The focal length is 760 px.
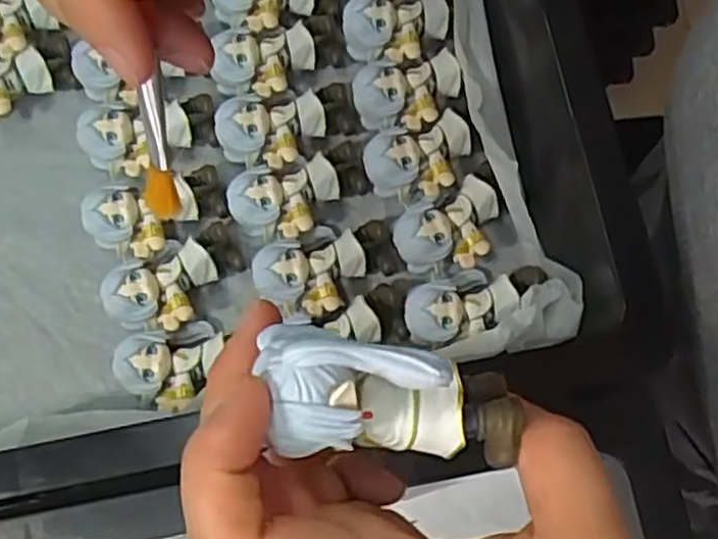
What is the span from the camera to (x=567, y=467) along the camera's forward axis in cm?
16.7

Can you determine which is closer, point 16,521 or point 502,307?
point 16,521

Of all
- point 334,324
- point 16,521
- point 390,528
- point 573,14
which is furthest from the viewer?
point 334,324

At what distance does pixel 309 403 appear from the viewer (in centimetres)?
16.2

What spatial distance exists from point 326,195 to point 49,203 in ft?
0.444

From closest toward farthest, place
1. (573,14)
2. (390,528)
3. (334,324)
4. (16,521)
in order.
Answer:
1. (390,528)
2. (16,521)
3. (573,14)
4. (334,324)

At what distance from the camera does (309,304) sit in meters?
0.340

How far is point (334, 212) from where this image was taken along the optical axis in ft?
1.201

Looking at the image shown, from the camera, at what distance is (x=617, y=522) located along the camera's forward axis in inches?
6.34

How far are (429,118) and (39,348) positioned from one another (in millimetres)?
210

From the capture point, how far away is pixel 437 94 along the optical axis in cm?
36.6

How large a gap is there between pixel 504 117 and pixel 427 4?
0.076 meters

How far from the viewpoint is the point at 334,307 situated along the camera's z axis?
0.339 m

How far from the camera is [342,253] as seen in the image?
1.116 ft

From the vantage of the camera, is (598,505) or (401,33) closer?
(598,505)

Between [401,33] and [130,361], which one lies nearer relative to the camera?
[130,361]

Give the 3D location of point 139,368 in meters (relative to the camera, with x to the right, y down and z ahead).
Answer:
(-0.094, 0.042, 0.327)

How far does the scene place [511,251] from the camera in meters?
0.363

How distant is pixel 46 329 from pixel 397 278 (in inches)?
6.50

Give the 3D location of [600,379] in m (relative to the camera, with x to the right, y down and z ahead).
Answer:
(0.084, 0.038, 0.262)

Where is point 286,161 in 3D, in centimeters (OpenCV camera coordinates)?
(-3.4, -5.0, 35.3)

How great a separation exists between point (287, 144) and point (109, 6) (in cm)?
19.6

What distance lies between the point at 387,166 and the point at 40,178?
0.170m
